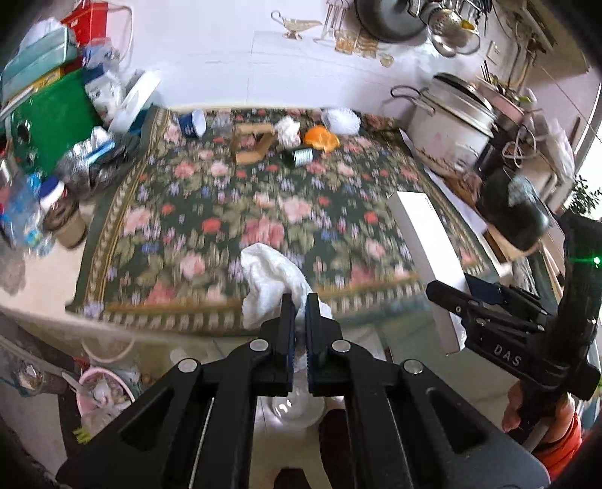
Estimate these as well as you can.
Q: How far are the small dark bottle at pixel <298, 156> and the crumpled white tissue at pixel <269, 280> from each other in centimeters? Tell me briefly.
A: Somewhere around 34.2 centimetres.
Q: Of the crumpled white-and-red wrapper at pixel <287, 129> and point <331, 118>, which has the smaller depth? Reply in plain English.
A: The crumpled white-and-red wrapper at pixel <287, 129>, by the look of it.
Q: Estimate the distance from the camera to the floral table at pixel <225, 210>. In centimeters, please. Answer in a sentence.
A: The camera is 33.4 centimetres from the floral table at pixel <225, 210>.
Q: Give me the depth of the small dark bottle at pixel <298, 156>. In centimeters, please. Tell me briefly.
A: I'd say 41.9 centimetres.
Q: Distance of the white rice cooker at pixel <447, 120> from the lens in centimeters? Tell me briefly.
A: Close to 44.8 centimetres.
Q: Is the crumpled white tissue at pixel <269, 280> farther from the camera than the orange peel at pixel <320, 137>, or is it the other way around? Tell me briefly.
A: The orange peel sits farther back.
